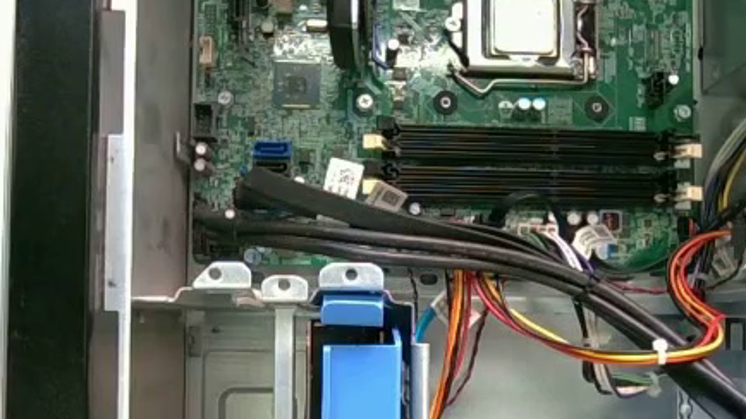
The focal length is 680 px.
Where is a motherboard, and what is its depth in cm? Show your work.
Position in the image: (446, 50)
Endpoints: (195, 74), (693, 74)
Span in the image = 693 - 195 = 498 px
True span: about 24.7 cm
Depth = focal length * true span / span in the image = 680 * 24.7 / 498 = 33.7 cm
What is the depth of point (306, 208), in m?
0.26
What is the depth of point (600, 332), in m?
0.28
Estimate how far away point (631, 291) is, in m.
0.34
